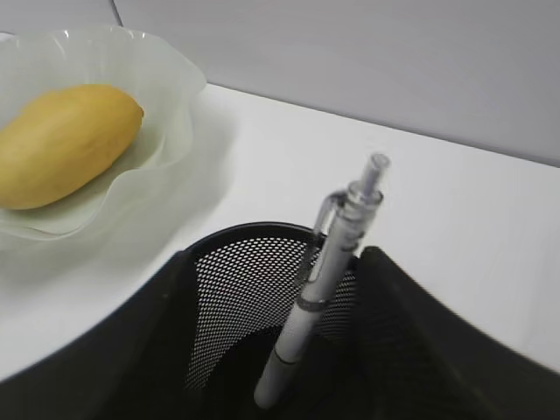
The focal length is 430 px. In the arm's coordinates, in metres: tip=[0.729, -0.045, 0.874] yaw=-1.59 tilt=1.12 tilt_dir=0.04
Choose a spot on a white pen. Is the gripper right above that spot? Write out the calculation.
White pen: at (325, 290)
Where the gripper would land: (286, 322)
Offset right in the picture ≈ 0.014 m
Offset up in the picture ≈ 0.002 m
Picture right, in the arm's axes = (cos(yaw), sin(yaw)) = (cos(-1.59), sin(-1.59)) = (-0.019, -1.000)
Picture up, in the arm's axes = (-sin(yaw), cos(yaw)) = (1.000, -0.019)
Move = offset right × picture right + offset up × picture up = 0.014 × (-0.019, -1.000) + 0.002 × (1.000, -0.019) = (0.002, -0.014) m
Target = tip + move = (0.729, -0.045) + (0.002, -0.014) = (0.731, -0.059) m
Length of the move = √(0.002² + (-0.014)²) = 0.014 m
Lined up (within 0.02 m)? 0.014 < 0.02, so yes
